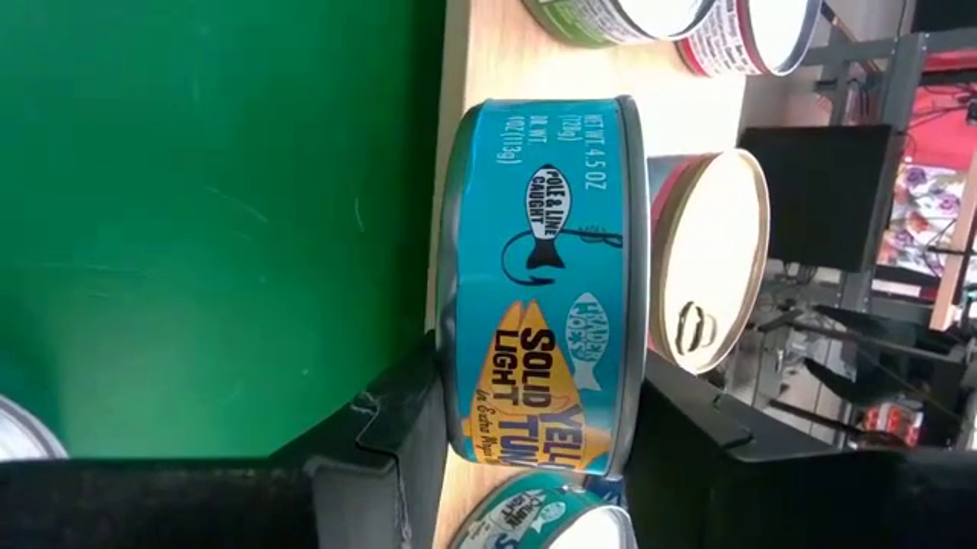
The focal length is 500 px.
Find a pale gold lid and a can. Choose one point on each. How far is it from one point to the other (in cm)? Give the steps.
Pale gold lid: pixel (710, 235), depth ~ 18.1 cm
Can: pixel (544, 267), depth ~ 8.2 cm
Gap across the image ~ 7.4 cm
Depth gap = 18.1 - 8.2 = 9.9 cm
Distance = sqrt(gap across the image**2 + depth gap**2) = sqrt(7.4**2 + 9.9**2) = 12.4 cm
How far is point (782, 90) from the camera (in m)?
2.574
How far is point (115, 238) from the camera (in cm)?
13.4
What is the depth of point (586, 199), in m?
0.082
